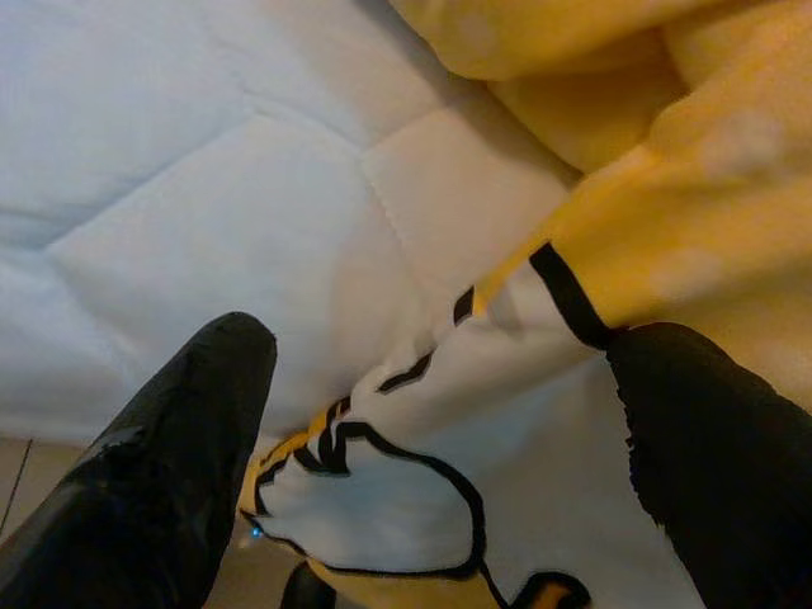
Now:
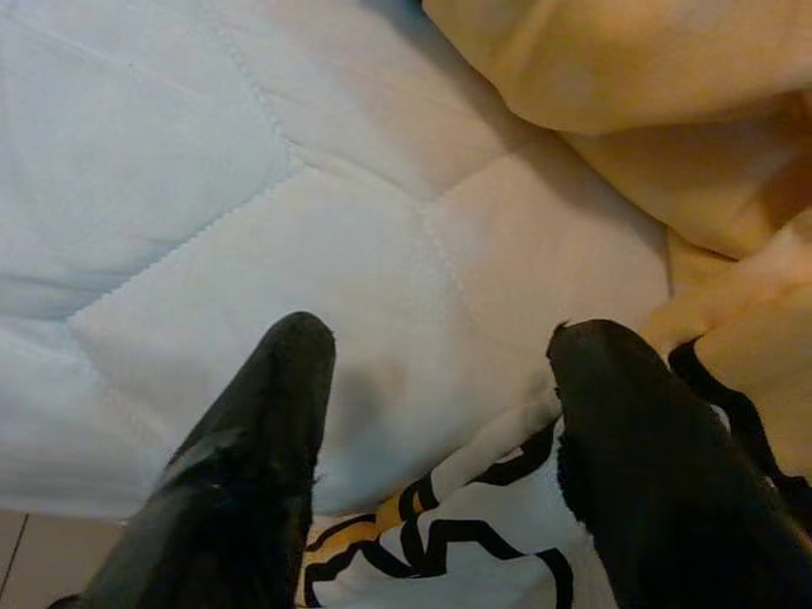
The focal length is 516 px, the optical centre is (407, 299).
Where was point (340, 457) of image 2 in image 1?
[290, 374]
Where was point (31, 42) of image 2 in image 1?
out of view
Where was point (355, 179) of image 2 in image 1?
[302, 126]
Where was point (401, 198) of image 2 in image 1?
[344, 144]
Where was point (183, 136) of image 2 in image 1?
[146, 84]
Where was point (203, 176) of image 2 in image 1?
[165, 122]
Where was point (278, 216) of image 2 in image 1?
[232, 158]
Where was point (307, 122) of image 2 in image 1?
[259, 74]
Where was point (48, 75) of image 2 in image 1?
[20, 25]
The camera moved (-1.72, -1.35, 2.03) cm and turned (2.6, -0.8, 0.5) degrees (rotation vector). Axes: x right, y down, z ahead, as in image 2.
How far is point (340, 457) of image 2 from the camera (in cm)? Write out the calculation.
Match in image 1: (290, 374)
Lens distortion: small
Corrected for the turn = (290, 374) rotated by (-2.6, 0.8, -0.5) degrees = (297, 399)
Shift in y = 399 − 457 = -58 px
Pixels from centre = 399 − 299 = 100 px
Depth = (focal length × move down − pixels from centre × move ahead) / shift = (516 × (-1.35) − 100 × 2.03) / (-58) = (-696.6 − 203) / (-58) = -899.6 / (-58) = 15.5 cm
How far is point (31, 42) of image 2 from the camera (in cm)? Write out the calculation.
Match in image 1: out of view, so can't triangulate
Estimated depth ≈ 14.5 cm
